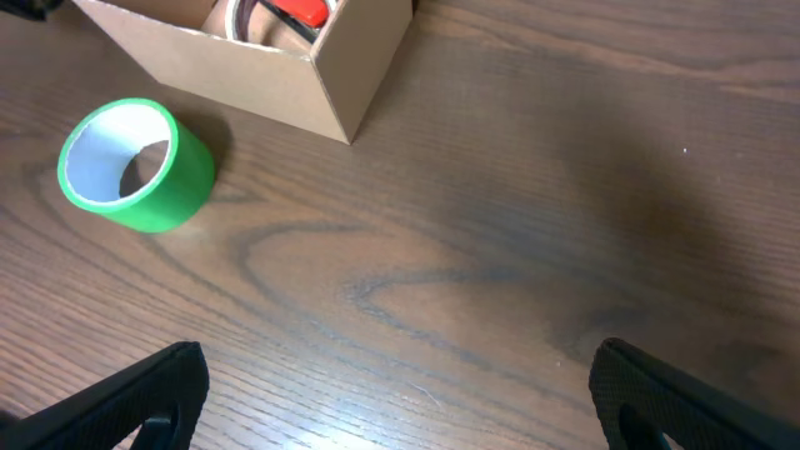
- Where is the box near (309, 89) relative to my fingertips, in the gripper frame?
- left: 5.6 cm / up: 4.2 cm / forward: 19.5 cm
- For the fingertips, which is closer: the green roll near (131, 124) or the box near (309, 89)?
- the box
